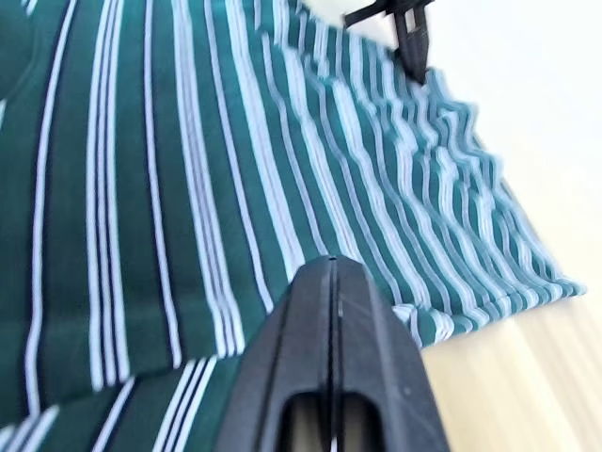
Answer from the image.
(1) At what distance from the camera does pixel (307, 223) appear?
(a) 18.9 cm
(b) 10.0 cm
Solution: a
(2) Range to pixel (353, 333)?
(a) 3.1 cm
(b) 11.9 cm
(c) 6.1 cm
Solution: c
(3) hey which is further back, pixel (116, 427) or pixel (439, 145)
(a) pixel (439, 145)
(b) pixel (116, 427)
Solution: a
(4) What's the z-distance of pixel (367, 48) from the camera?
(a) 16.9 cm
(b) 56.4 cm
(c) 30.9 cm
(d) 9.2 cm
Solution: c
(5) How far does the camera sit from pixel (109, 351)?
(a) 18.6 cm
(b) 12.5 cm
Solution: b
(6) How much distance lies between pixel (307, 223) and pixel (353, 333), point to point?
(a) 13.2 cm
(b) 25.2 cm
(c) 48.2 cm
Solution: a
(7) Camera-to-pixel (444, 189) range?
(a) 54.7 cm
(b) 27.3 cm
Solution: b
